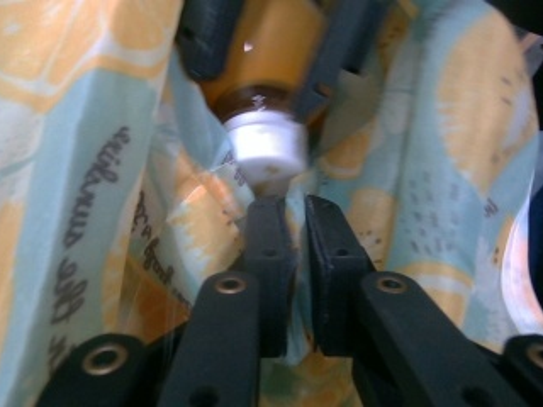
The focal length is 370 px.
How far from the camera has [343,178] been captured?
108mm

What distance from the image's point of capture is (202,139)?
11.5cm

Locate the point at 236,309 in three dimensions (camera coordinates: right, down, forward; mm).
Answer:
(-6, 19, 64)

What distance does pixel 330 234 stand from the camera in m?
0.083

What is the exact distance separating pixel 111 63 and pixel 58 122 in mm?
18

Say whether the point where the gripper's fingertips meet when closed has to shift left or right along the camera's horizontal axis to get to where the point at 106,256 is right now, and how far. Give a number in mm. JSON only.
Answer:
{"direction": "left", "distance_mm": 43}

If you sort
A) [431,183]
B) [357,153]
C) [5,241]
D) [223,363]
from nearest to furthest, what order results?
[223,363] → [5,241] → [431,183] → [357,153]

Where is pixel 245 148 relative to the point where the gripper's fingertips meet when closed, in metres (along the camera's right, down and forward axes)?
(-0.013, -0.025, 0.006)

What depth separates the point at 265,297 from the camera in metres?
0.075

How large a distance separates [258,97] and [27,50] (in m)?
0.067

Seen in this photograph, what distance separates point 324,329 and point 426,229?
41 millimetres

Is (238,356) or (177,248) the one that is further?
(177,248)

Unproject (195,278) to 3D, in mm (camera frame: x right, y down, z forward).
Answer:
(-18, 18, 85)

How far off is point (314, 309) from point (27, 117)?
78 mm

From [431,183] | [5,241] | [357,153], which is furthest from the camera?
[357,153]

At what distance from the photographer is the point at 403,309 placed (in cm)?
6.3

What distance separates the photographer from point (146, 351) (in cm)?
5.9

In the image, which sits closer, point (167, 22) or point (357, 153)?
point (167, 22)

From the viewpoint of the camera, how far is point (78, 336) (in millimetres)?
74

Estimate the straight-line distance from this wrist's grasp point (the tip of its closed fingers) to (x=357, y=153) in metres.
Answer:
0.034

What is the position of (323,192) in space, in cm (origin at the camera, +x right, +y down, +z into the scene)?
(1.5, -0.3, 11.1)

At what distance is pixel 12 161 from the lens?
80mm

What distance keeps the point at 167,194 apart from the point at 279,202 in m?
0.033

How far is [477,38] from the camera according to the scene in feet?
0.330

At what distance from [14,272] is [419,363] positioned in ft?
0.254

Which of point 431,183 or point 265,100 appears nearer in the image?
point 431,183

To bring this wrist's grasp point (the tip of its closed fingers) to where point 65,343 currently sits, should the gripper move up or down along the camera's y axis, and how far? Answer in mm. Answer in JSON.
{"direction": "down", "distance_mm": 20}
